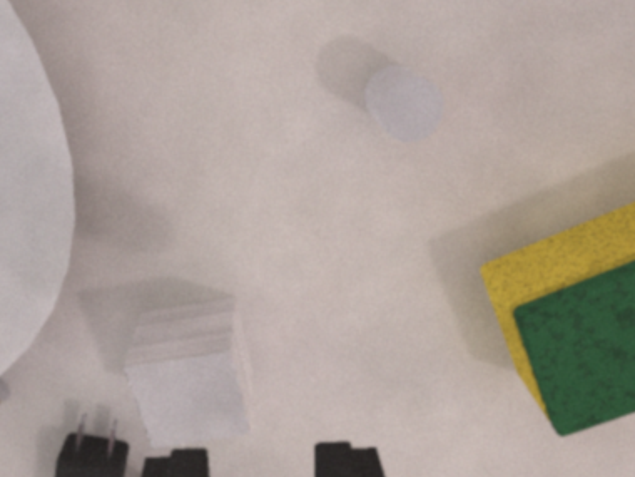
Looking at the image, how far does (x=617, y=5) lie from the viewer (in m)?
0.184

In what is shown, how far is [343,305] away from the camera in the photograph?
0.711 feet

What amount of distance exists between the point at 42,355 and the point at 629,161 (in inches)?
8.78

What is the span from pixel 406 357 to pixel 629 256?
0.278 ft

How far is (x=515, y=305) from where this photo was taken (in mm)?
188

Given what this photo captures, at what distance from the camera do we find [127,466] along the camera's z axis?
24.0cm

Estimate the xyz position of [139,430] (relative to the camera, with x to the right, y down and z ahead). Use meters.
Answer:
(-0.075, 0.081, 0.233)

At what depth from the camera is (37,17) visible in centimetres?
16.8

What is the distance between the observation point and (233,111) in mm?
184

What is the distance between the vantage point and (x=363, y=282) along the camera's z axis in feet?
0.701

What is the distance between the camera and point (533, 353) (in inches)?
7.37

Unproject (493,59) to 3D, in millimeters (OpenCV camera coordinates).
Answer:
(54, -55, 186)

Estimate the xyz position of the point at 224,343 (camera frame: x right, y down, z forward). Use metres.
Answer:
(-0.030, 0.034, 0.182)

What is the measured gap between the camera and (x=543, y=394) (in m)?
0.195
